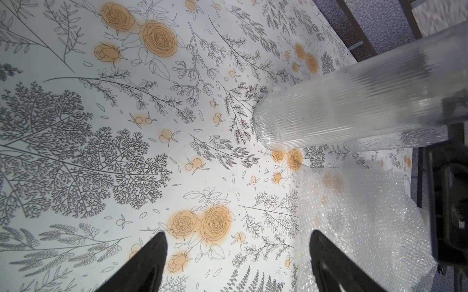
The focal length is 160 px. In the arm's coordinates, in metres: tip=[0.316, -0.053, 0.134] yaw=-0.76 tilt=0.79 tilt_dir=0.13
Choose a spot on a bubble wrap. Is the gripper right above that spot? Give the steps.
Bubble wrap: pixel (355, 204)
Where the gripper would land: (183, 202)
Gap right in the image ≈ 0.405 m
Gap up in the image ≈ -0.048 m
Image right, in the arm's axes = (cos(yaw), sin(yaw)) = (cos(-0.76), sin(-0.76)) = (0.725, -0.689)
Image up, in the arm's axes = (-sin(yaw), cos(yaw)) = (0.689, 0.725)
Move = gap right * image right + gap up * image up = 0.405 * (0.725, -0.689) + (-0.048) * (0.689, 0.725) = (0.261, -0.314) m
New position = tip + move = (0.316, -0.053) + (0.261, -0.314) = (0.577, -0.367) m
Length of the move = sqrt(0.261^2 + (-0.314)^2) = 0.408 m
Lined up (within 0.02 m)? 0.408 >= 0.02, so no
